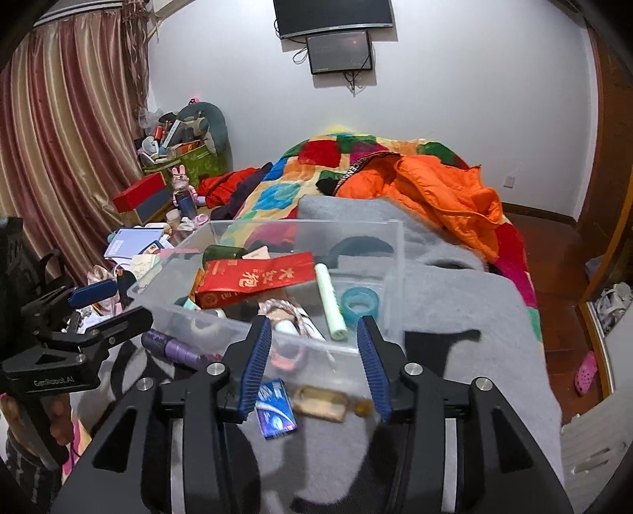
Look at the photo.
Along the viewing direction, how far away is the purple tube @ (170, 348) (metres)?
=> 0.201 metres
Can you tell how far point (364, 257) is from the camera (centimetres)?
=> 27.6 centimetres
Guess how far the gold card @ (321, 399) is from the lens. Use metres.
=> 0.164 metres
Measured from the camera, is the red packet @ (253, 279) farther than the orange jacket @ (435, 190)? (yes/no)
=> no
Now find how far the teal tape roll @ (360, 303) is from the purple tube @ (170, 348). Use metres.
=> 0.194 metres
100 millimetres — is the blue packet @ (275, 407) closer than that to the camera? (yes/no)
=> no
